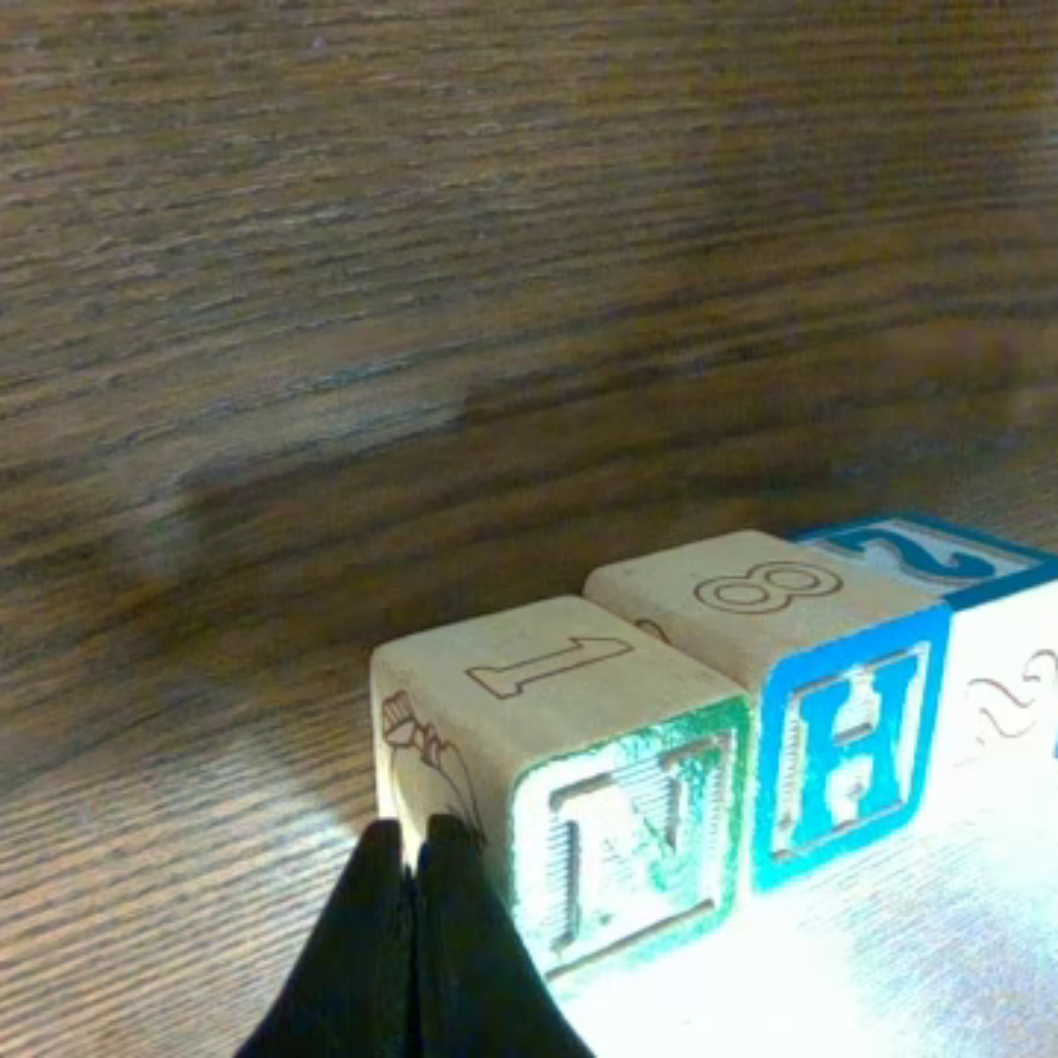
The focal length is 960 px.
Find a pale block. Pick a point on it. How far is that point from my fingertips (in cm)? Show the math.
Where the fingertips would meet: pixel (413, 869), depth ≈ 9.5 cm
Pale block: pixel (568, 736), depth ≈ 9.0 cm
Ahead = object depth - fingertip depth = 9.0 - 9.5 = -0.5 cm
Right of the fingertips ≈ 1.5 cm
Down from the fingertips ≈ -1.4 cm
Straight-line distance = sqrt(ahead^2 + right^2 + down^2) = sqrt((-0.5)^2 + 1.5^2 + (-1.4)^2) = 2.1 cm
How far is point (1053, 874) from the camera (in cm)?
20.7
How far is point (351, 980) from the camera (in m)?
0.063
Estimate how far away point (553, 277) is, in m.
0.109
